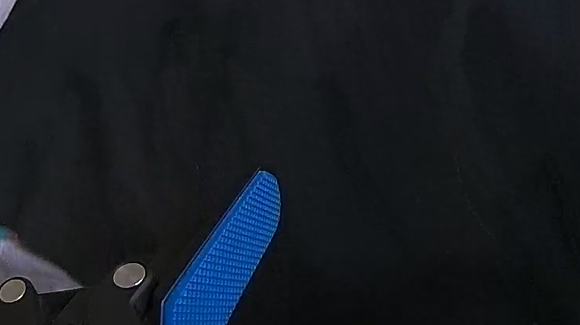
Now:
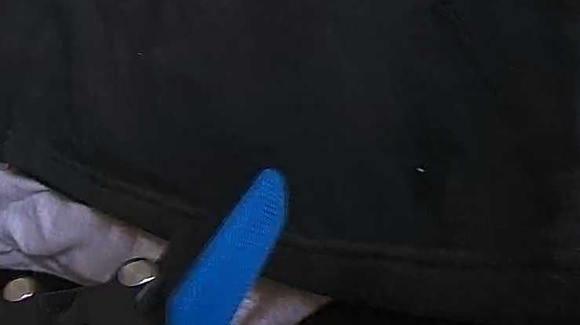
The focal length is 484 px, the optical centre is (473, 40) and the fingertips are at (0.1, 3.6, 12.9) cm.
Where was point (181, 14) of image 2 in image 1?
[241, 129]
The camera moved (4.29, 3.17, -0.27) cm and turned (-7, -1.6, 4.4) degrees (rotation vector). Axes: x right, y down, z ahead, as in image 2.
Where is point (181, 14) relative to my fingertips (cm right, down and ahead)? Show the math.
In image 1: (241, 129)
Lens distortion: too large to triangulate
Estimated depth ≈ 17.9 cm
Right of the camera ≈ -12.4 cm
Down from the camera ≈ -1.1 cm
Offset = (right, down, depth) - fingertips = (-12.4, -1.1, 17.9) - (0.1, 3.6, 12.9) = (-12.5, -4.7, 5.0) cm
Between the fingers? no
